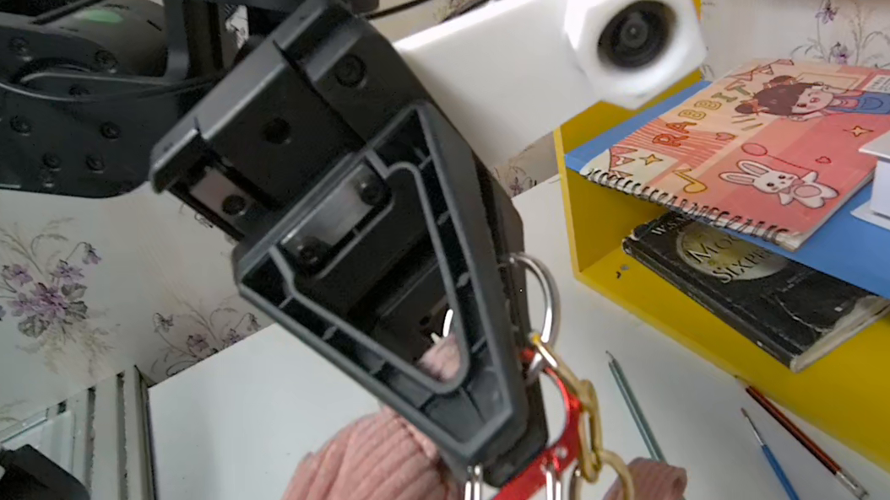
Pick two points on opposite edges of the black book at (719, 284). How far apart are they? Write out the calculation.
Physical size: about 21.7 cm
Opposite edges: (622, 244), (849, 338)
Size in pixels = sqrt((849 - 622)^2 + (338 - 244)^2) = 246 px
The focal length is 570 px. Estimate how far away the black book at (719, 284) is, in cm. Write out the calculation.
Distance = focal length * physical size / size in pixels = 570 * 21.7 / 246 = 50.3 cm
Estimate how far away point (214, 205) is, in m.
0.15
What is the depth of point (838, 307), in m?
0.47
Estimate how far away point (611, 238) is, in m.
0.62
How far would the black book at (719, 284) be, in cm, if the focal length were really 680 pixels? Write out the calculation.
Distance = focal length * physical size / size in pixels = 680 * 21.7 / 246 = 60.0 cm
